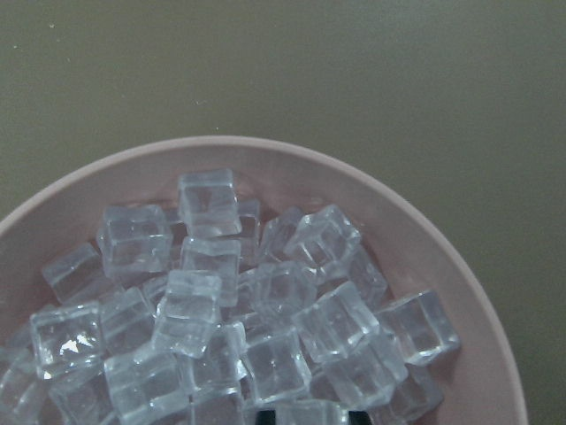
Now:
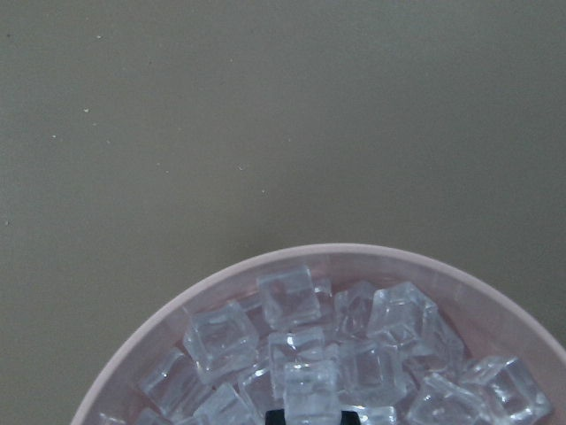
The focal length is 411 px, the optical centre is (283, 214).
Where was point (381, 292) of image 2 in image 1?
[308, 217]
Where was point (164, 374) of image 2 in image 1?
[72, 268]
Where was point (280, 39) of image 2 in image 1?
out of view
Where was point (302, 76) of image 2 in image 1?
[273, 24]
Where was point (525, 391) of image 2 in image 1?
[437, 329]
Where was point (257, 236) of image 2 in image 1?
hidden
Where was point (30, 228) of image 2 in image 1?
out of view
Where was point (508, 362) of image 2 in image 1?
[421, 293]
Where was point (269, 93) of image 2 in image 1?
[238, 35]
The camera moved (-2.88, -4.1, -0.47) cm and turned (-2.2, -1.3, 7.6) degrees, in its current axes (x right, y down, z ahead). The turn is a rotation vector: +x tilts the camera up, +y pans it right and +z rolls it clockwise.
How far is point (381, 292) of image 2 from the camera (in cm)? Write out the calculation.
In image 1: (308, 217)
Lens distortion: small
Corrected for the turn = (308, 217) rotated by (2.2, 1.3, -7.6) degrees = (316, 197)
Parallax in y = 197 − 292 = -95 px
Pixels from centre = 197 − 214 = -17 px
Depth = (focal length × move down − pixels from centre × move ahead) / parallax = (411 × (-4.1) − (-17) × (-0.47)) / (-95) = (-1685.1 − 7.99) / (-95) = -1693.09 / (-95) = 17.8 cm
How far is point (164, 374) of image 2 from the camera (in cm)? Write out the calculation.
In image 1: (72, 268)
Lens distortion: small
Corrected for the turn = (72, 268) rotated by (2.2, 1.3, -7.6) degrees = (93, 278)
Parallax in y = 278 − 374 = -96 px
Pixels from centre = 278 − 214 = 64 px
Depth = (focal length × move down − pixels from centre × move ahead) / parallax = (411 × (-4.1) − 64 × (-0.47)) / (-96) = (-1685.1 − (-30.08)) / (-96) = -1655.02 / (-96) = 17.2 cm
